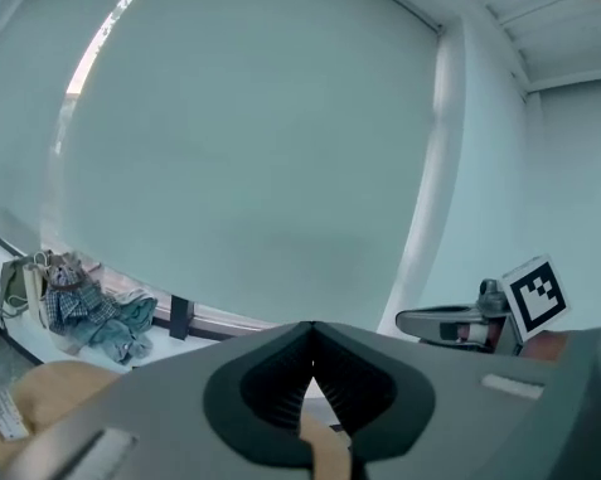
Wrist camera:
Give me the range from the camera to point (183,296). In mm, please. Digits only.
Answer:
705
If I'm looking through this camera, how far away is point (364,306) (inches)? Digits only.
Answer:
32.5
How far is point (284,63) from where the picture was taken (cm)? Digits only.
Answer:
58.7
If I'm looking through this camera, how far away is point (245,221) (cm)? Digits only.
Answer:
69.2
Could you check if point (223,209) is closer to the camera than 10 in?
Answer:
No
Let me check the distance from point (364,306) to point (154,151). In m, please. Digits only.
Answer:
1.086
